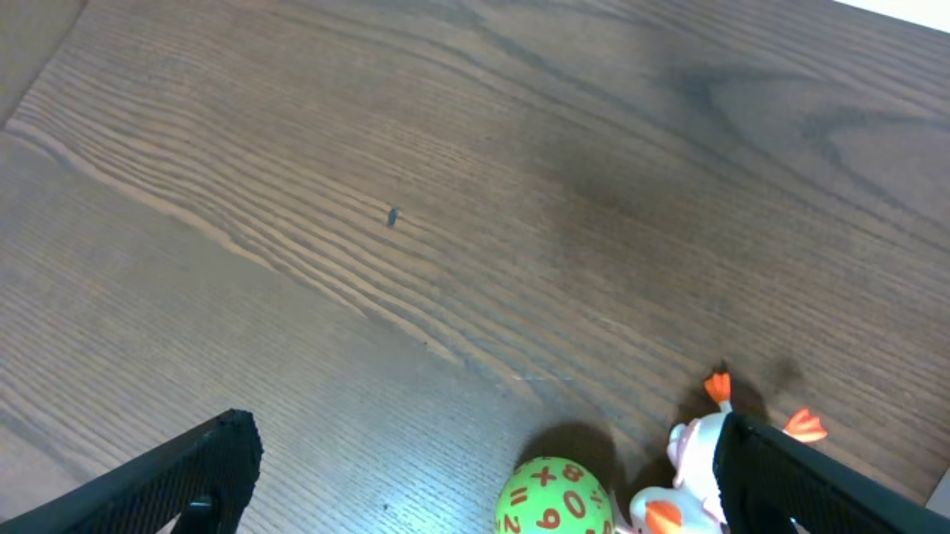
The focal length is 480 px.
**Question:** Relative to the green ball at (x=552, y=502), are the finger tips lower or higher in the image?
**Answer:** higher

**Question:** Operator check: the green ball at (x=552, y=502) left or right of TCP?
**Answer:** right

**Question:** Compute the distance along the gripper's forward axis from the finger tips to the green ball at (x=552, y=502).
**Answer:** 4 inches

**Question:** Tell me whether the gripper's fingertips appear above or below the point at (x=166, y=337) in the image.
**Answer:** below

